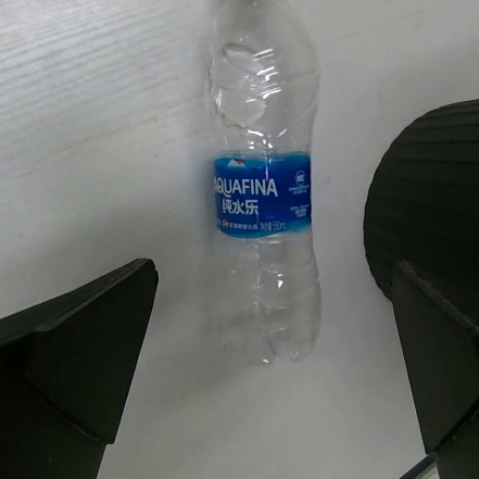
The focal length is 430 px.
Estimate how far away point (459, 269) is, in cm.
23.0
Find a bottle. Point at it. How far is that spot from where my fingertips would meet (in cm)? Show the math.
Where the fingertips would meet: at (270, 270), depth ≈ 14.9 cm
Bottle: at (262, 175), depth ≈ 22.6 cm
Forward = object depth − fingertip depth = 22.6 − 14.9 = 7.7 cm
Right of the fingertips ≈ -0.7 cm
Down from the fingertips ≈ -4.2 cm
Distance = √(forward² + right² + down²) = √(7.7² + (-0.7)² + (-4.2)²) = 8.8 cm
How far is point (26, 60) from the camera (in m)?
0.21
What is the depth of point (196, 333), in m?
0.28
